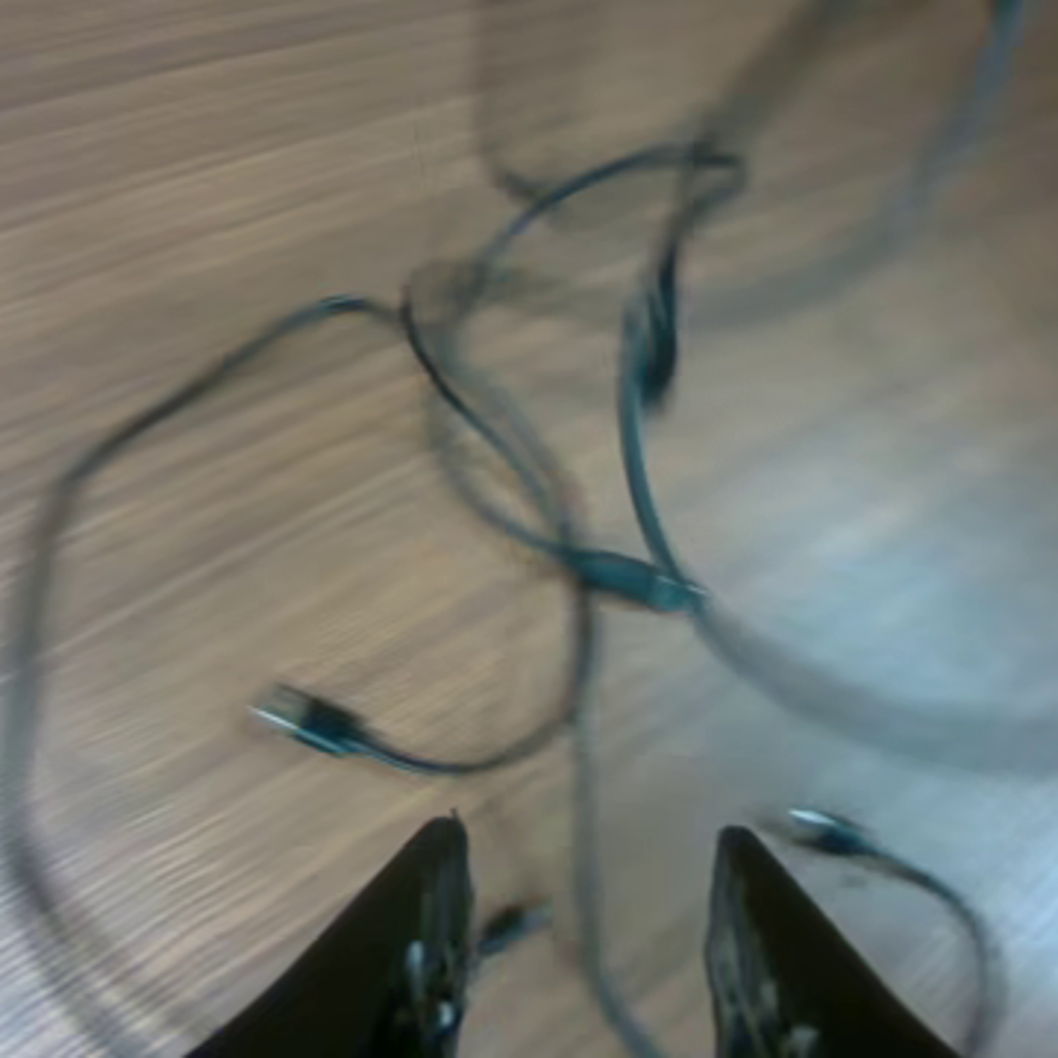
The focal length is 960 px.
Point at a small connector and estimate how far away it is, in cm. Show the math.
Pixel: (295, 709)
Edge pixels: (265, 696), (360, 743)
Apparent size = sqrt((360 - 265)^2 + (743 - 696)^2) = 106 px
Real size ≈ 3.3 cm
Distance from the camera = focal length * real size / apparent size = 960 * 3.3 / 106 = 29.9 cm
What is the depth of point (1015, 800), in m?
0.367
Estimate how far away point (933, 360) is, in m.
0.429
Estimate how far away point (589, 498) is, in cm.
35.2
